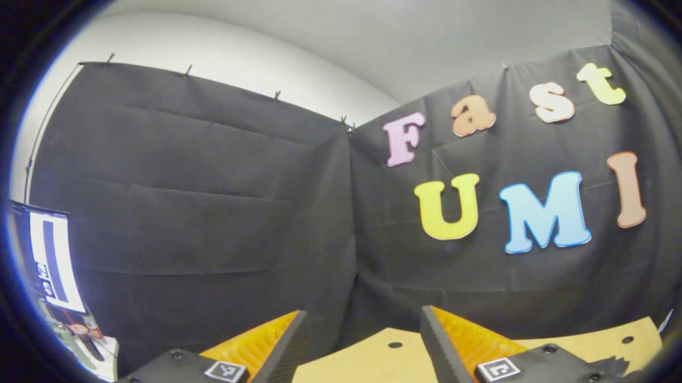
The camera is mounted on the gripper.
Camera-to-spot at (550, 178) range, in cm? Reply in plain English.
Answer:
The estimated depth of the spot at (550, 178) from the camera is 98.2 cm.
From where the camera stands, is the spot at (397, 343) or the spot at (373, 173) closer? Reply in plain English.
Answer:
Between the spot at (397, 343) and the spot at (373, 173), the one more in the foreground is the spot at (397, 343).
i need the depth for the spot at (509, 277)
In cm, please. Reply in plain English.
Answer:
The depth of the spot at (509, 277) is 102.7 cm.
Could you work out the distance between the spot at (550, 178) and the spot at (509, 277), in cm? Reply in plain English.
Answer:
From the spot at (550, 178) to the spot at (509, 277) it is 71.7 cm.
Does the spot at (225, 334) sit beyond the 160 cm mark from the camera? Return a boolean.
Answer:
False
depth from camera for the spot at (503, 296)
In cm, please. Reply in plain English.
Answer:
Measured from the camera, the spot at (503, 296) is 101.1 cm away.
